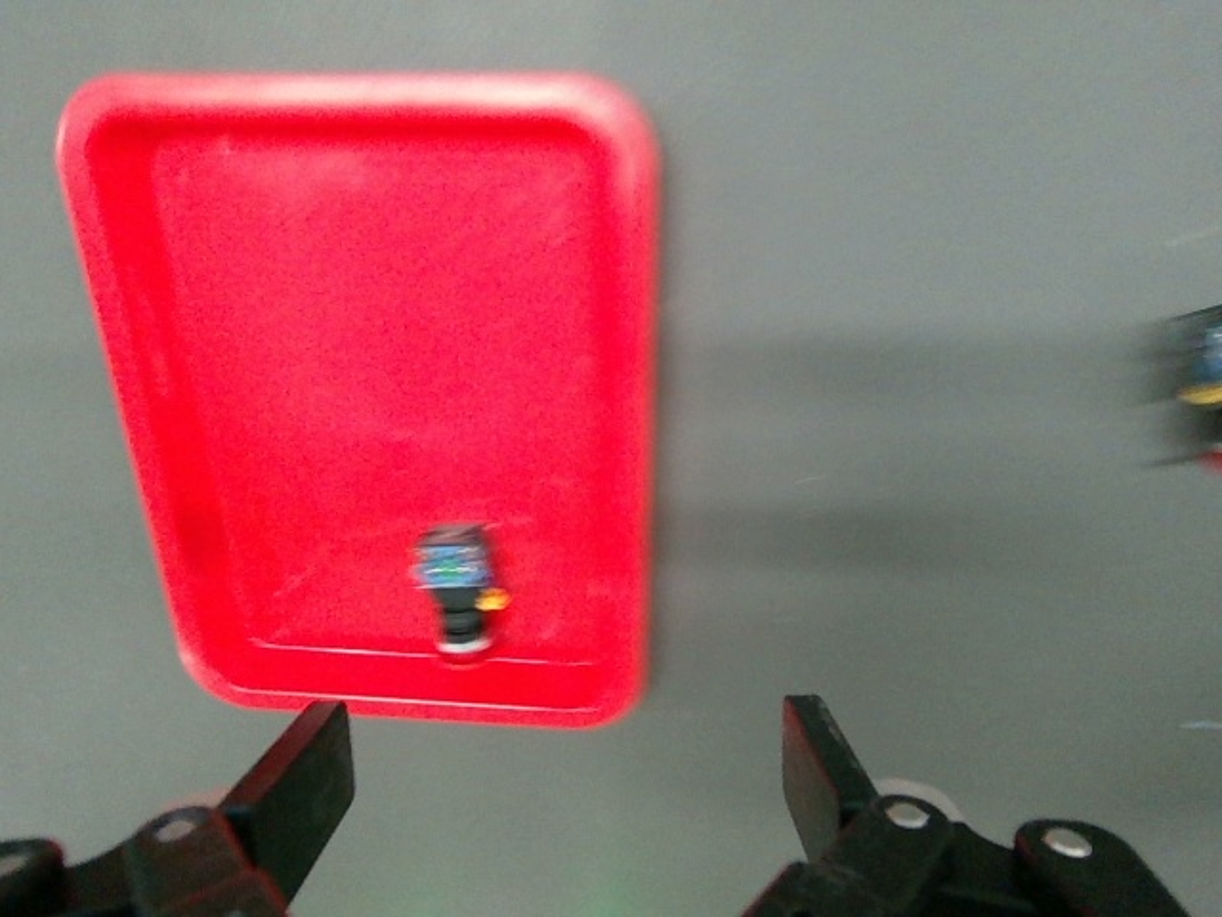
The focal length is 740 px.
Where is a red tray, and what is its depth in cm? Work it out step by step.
Position in the image: (371, 287)
Endpoints: (358, 77), (358, 711)
Size in pixels = 711 − 77 = 634 px
Real size ≈ 32.8 cm
Distance from the camera = focal length × real size ÷ size in pixels = 740 × 32.8 ÷ 634 = 38.3 cm
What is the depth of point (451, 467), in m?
0.384
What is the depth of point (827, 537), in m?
0.383
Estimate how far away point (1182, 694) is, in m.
0.401
